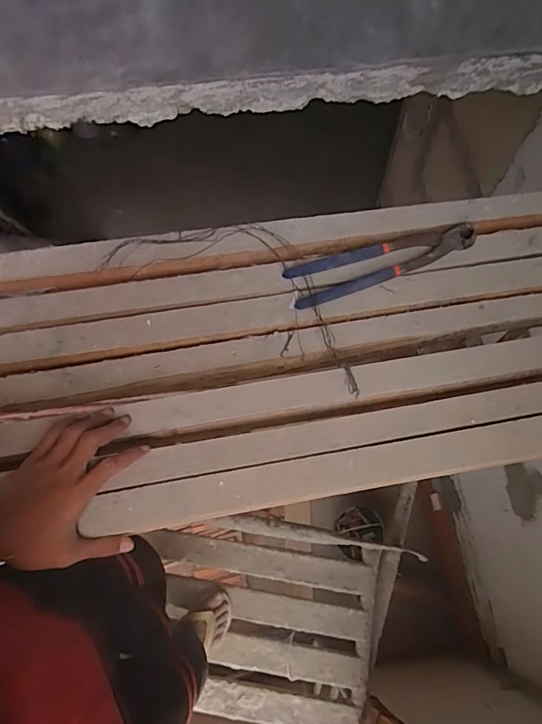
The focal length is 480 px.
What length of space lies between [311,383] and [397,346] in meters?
0.128

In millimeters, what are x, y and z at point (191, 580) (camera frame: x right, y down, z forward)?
(-195, 537, 1166)

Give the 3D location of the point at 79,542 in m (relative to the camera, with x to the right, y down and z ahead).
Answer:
(-0.168, 0.159, 0.419)

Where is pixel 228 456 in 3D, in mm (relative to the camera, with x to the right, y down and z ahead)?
(-41, 92, 467)

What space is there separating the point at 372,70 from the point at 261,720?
4.138ft

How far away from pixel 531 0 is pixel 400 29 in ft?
0.518

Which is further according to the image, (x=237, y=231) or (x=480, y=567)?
(x=480, y=567)

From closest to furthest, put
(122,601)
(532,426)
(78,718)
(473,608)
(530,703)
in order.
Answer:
(78,718) → (532,426) → (122,601) → (530,703) → (473,608)

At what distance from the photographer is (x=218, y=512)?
44.4 centimetres

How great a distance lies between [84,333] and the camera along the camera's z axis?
54.2cm

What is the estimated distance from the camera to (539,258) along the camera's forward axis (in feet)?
1.858

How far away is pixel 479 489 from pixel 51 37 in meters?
2.438

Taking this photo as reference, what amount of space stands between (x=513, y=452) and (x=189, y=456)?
315 millimetres

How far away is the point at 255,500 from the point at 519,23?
2.168 feet

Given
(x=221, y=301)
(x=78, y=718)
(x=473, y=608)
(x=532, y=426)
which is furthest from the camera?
(x=473, y=608)

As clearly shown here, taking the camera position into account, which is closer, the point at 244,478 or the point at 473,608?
the point at 244,478

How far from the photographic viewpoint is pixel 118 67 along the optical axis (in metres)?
0.604

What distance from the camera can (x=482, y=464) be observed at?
18.03 inches

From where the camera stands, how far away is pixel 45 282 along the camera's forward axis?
0.562 metres

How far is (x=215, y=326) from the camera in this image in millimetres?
543

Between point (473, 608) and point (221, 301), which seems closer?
point (221, 301)

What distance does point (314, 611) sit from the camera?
3.736 ft

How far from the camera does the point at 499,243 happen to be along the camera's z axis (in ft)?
1.867
